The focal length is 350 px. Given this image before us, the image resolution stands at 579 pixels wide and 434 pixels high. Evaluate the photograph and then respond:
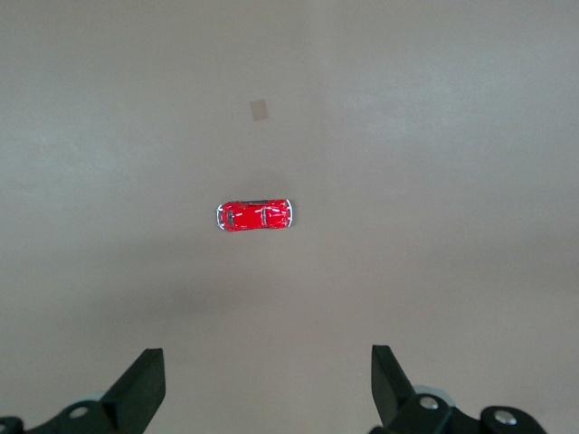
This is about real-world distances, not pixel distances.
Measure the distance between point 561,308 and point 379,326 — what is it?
0.31 meters

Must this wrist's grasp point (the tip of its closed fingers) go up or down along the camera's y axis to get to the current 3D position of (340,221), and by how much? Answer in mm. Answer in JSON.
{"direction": "up", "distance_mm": 62}

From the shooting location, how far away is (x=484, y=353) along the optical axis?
605 millimetres

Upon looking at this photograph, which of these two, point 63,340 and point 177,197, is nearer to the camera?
point 177,197

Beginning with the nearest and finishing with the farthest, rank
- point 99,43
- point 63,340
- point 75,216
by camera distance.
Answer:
point 99,43
point 75,216
point 63,340

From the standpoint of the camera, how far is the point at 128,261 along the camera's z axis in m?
0.57

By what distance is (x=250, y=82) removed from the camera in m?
0.52

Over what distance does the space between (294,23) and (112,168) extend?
0.35m

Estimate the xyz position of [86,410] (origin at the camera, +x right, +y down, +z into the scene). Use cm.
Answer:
(-6.1, 5.7, 10.3)

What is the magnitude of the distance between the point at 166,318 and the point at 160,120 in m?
0.32

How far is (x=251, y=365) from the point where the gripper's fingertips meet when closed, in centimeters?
48.2

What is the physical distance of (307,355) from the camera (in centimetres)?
60.2

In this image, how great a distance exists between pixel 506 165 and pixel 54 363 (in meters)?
0.82

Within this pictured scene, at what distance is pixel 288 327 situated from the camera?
59.2 cm

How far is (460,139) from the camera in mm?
540

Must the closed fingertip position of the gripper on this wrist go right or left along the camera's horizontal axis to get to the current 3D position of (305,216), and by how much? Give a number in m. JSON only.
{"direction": "right", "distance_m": 0.031}

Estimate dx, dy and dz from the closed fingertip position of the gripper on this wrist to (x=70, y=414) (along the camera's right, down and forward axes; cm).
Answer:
(-5.5, -0.5, -6.2)

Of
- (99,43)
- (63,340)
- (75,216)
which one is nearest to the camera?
(99,43)

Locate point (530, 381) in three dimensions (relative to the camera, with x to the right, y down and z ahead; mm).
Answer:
(422, 284, 615)

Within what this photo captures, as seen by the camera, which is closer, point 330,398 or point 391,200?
point 391,200

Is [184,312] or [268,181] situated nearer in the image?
[268,181]

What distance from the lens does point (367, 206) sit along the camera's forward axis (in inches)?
21.93

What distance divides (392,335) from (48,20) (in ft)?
2.36

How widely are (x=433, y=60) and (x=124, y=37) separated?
457 millimetres

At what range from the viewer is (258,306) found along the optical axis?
585mm

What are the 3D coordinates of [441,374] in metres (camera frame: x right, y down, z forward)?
(0.261, 0.271, 0.611)

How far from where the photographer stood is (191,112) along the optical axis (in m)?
0.53
